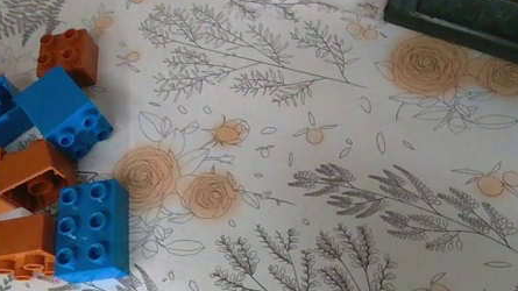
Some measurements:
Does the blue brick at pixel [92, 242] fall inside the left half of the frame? yes
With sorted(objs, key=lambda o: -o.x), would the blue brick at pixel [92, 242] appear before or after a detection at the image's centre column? after
